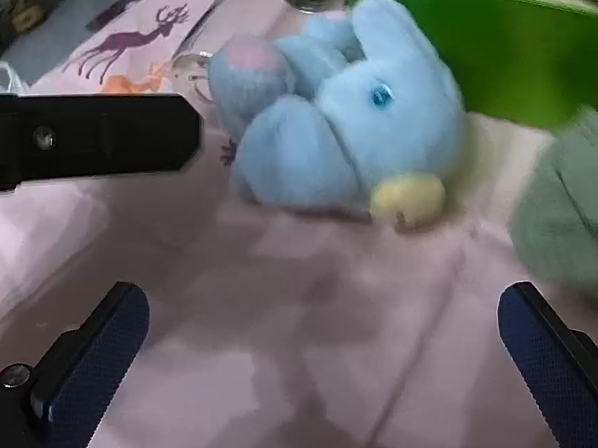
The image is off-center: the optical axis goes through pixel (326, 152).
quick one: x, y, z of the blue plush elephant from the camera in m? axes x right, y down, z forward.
0.007, -0.016, 0.144
